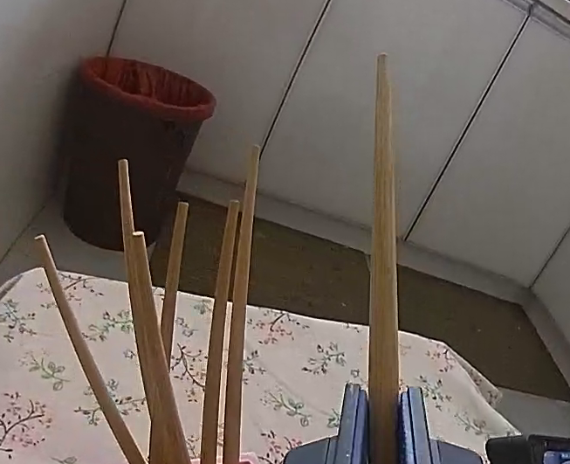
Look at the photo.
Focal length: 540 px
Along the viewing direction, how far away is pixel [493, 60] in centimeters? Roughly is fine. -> About 108 cm.
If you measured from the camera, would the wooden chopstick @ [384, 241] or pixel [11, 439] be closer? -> The wooden chopstick @ [384, 241].
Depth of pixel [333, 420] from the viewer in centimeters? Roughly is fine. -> About 44 cm.
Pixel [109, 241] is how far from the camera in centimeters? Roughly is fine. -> About 99 cm.
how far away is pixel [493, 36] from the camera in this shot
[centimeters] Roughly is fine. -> About 105 cm.
